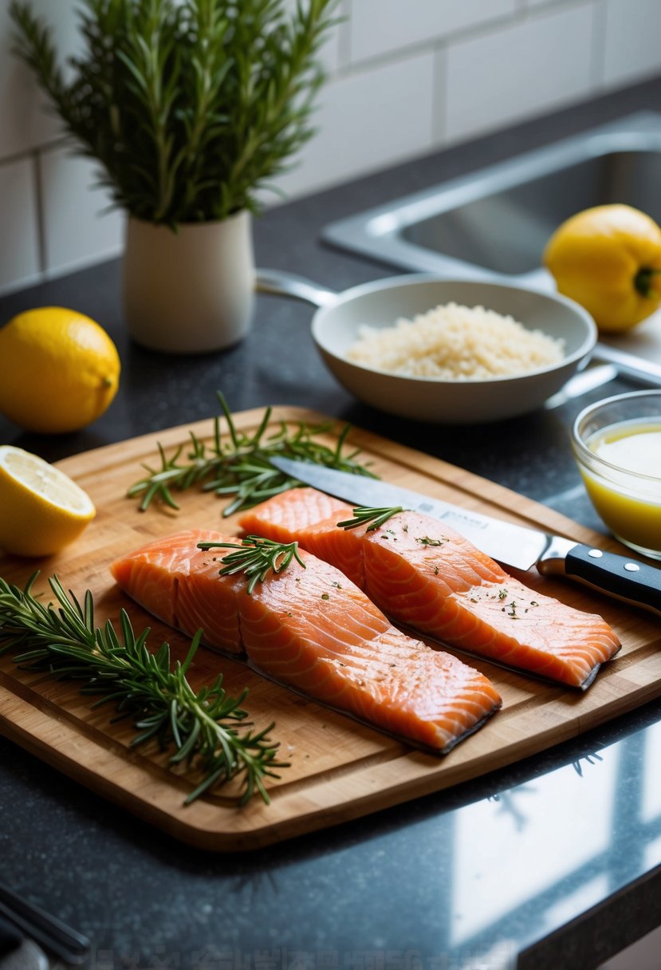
Which sits closer to the camera, the rosemary sprig at (242, 463) or the raw salmon fillet at (311, 637), in this frame?

the raw salmon fillet

Need depth of the white frying pan from the camera.

roughly 47.1 inches

Please report the distance between the lens and the white ceramic vase.

roughly 46.4 inches

Compared to the spot at pixel (405, 792), how much farther from the lens is the spot at pixel (427, 52)?

roughly 25.9 inches

